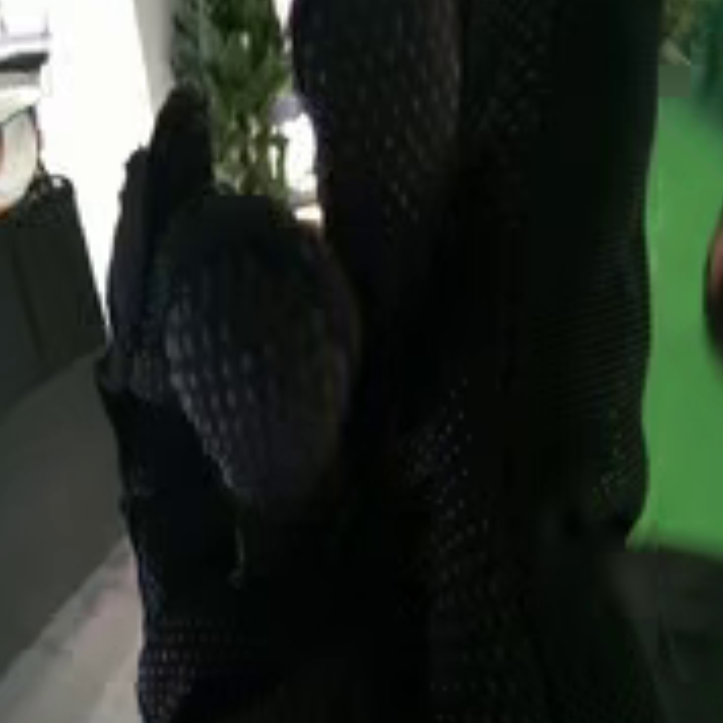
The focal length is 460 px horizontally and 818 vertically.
Is the camera closer to the spot at pixel <91, 534> than to the spot at pixel <87, 188>? True or false?
Answer: True
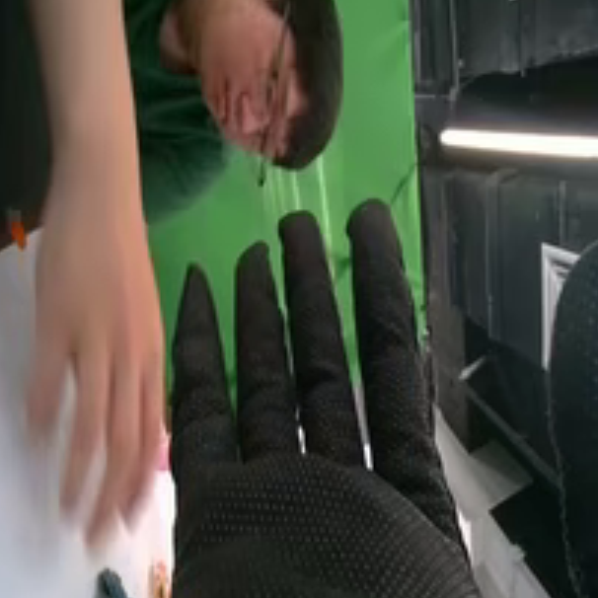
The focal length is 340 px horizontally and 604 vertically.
Is the camera closer to the spot at pixel <501, 486> than to the spot at pixel <63, 584>? True or false?
Answer: False
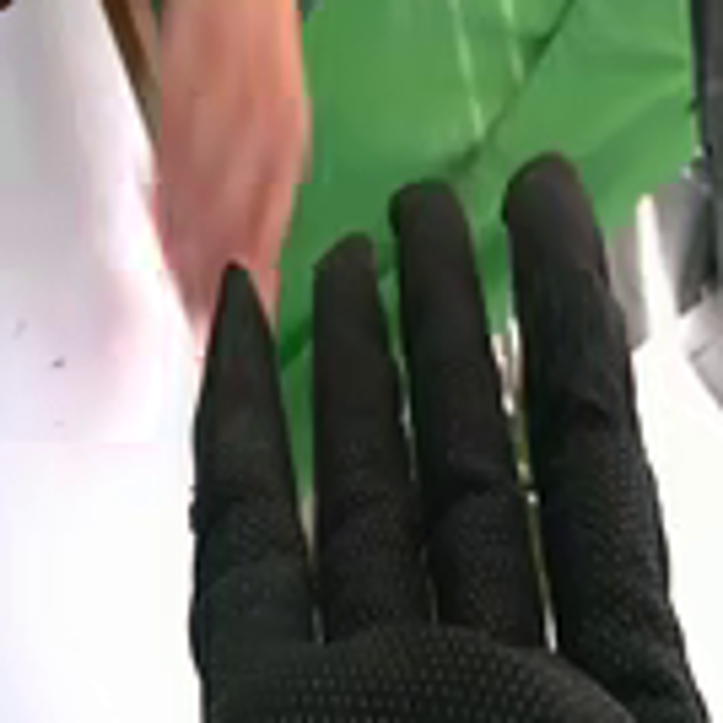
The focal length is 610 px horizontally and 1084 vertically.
Is the camera closer to the spot at pixel <8, 331> than to the spot at pixel <563, 13>? True or false?
Answer: True
